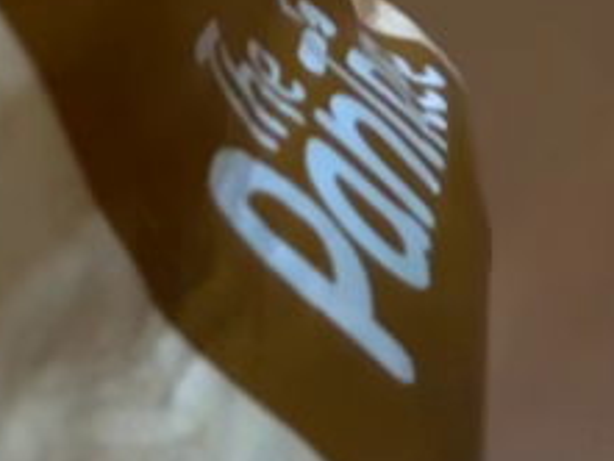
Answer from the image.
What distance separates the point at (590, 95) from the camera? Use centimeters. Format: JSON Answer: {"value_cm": 74.3}
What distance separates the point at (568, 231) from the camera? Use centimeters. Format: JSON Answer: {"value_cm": 64.9}
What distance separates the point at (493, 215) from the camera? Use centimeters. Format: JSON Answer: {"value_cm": 68.5}
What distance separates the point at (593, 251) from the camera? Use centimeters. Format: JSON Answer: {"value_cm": 63.0}
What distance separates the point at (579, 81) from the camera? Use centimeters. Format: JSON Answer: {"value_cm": 76.0}
